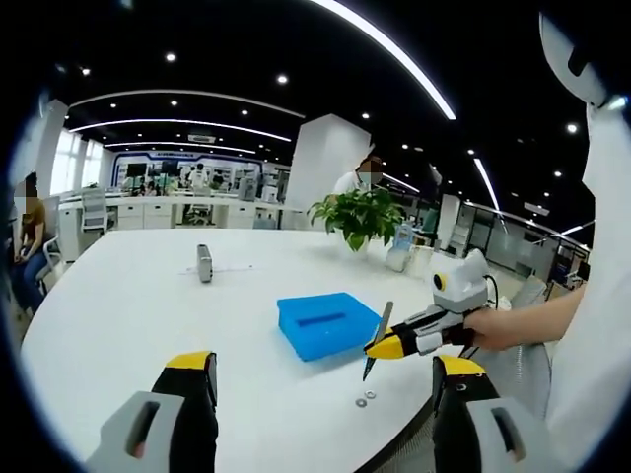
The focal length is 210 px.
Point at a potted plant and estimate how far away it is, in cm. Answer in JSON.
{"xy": [362, 216], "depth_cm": 75.3}
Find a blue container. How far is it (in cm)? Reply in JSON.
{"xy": [322, 325], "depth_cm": 39.8}
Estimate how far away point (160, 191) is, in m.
3.792
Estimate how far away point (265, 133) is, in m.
4.399
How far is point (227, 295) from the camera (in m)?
0.432
